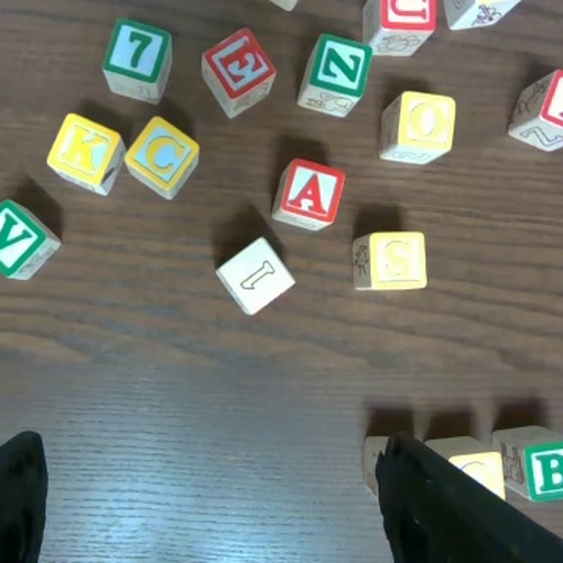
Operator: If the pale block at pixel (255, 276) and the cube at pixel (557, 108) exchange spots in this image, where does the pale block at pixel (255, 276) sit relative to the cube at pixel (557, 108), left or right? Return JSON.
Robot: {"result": "right"}
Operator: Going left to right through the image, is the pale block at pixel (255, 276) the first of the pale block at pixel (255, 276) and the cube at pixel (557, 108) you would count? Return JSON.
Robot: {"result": "yes"}
